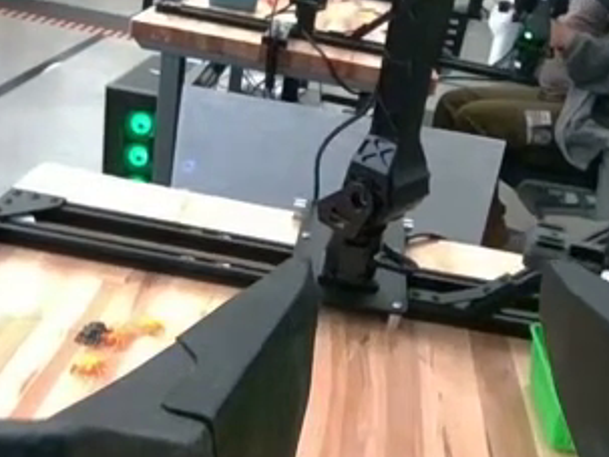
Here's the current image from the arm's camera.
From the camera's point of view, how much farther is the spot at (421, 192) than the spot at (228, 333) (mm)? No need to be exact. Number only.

576

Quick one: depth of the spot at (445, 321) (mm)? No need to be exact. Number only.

688

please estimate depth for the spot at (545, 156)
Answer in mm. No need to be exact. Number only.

1935

